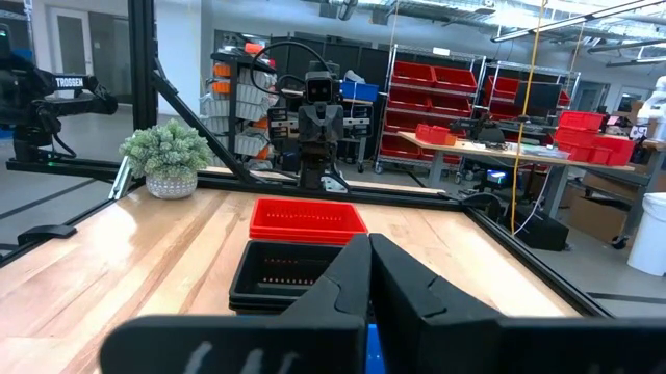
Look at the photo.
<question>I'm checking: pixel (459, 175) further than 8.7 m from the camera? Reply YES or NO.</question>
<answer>NO.</answer>
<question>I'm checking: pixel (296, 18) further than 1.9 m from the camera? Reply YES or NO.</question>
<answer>YES.</answer>
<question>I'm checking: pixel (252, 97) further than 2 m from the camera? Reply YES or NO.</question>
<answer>YES.</answer>
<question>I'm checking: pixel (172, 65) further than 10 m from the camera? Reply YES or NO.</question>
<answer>NO.</answer>
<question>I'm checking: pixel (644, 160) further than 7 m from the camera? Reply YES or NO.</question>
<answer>NO.</answer>
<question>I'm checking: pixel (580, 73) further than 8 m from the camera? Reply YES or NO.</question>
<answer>NO.</answer>
